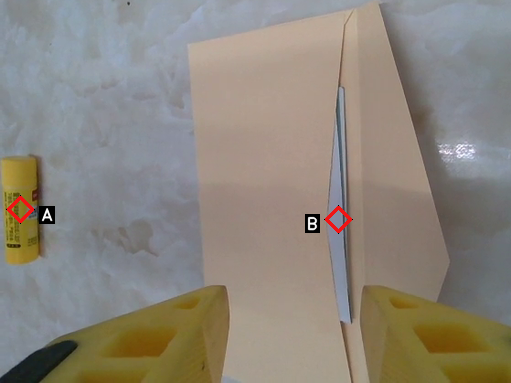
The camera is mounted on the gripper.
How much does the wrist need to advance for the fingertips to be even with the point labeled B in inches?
3.5 in

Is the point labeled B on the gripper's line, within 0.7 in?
no

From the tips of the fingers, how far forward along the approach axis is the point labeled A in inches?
7.9 in

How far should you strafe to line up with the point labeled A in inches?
left: 9.5 in

